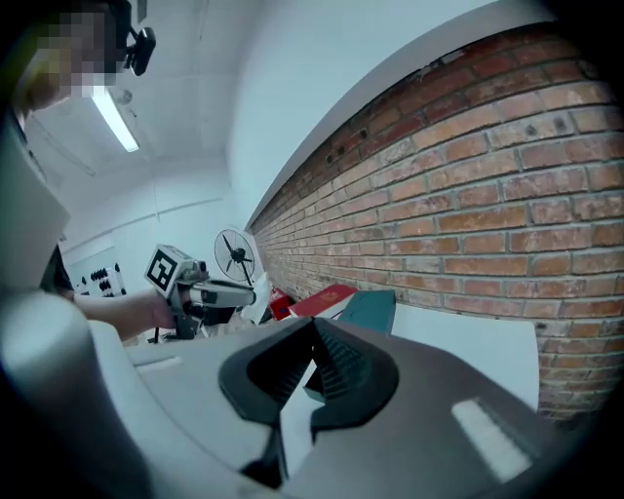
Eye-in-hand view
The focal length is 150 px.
what is distance of the spot at pixel (280,172) to the camera
Answer: about 724 millimeters
The spot at pixel (205,164) is how far from the spot at pixel (408,300)?
Answer: about 3478 millimeters
is the spot at pixel (394,123) closer than 220 millimeters to the camera
Answer: nope
depth of the spot at pixel (356,196) relative to the spot at pixel (397,194), how much more
Answer: about 135 millimeters
